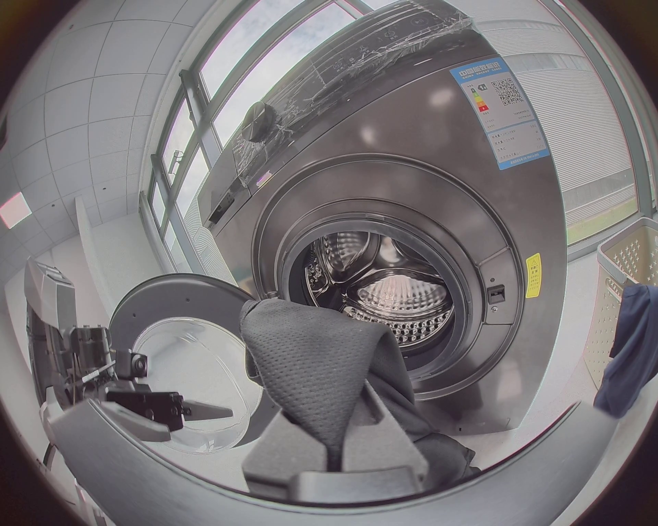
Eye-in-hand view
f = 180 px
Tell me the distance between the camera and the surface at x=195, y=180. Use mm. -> 1570 mm
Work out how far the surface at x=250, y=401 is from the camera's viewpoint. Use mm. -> 309 mm
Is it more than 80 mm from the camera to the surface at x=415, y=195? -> Yes
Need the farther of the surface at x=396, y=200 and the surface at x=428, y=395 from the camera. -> The surface at x=428, y=395
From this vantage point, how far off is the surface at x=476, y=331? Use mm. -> 191 mm
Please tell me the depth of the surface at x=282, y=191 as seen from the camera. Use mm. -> 243 mm
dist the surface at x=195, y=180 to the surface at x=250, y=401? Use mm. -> 2178 mm
